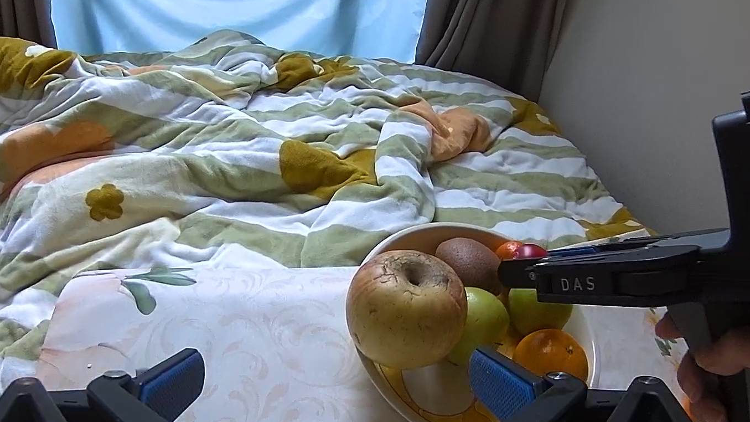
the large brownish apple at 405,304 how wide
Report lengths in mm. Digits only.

67

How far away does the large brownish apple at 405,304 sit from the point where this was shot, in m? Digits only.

0.209

